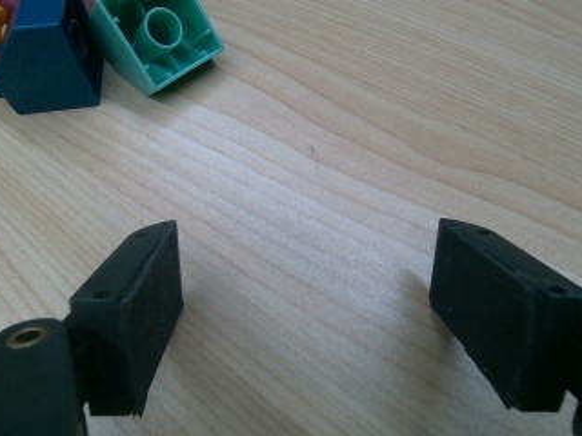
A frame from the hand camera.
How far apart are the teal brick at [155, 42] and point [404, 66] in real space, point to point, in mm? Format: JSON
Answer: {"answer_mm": 92}
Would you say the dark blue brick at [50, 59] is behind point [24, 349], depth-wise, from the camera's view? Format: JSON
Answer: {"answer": true}
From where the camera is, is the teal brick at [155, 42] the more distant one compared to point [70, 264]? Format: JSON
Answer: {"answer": true}
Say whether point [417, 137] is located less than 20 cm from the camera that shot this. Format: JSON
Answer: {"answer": true}
